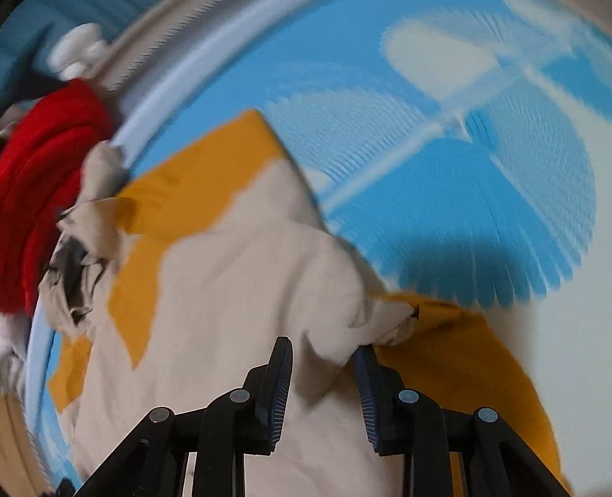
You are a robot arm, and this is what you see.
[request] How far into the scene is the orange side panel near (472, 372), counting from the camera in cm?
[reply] 12.0 cm
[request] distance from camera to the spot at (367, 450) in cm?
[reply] 13.0 cm
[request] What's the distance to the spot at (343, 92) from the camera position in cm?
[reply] 23.1 cm
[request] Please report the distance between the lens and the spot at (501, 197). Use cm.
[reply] 15.2 cm
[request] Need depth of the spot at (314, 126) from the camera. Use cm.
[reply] 22.9 cm
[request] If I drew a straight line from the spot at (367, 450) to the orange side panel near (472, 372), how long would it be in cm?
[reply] 8.1 cm
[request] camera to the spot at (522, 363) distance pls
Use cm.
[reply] 11.6 cm
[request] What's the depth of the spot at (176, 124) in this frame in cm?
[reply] 33.2 cm
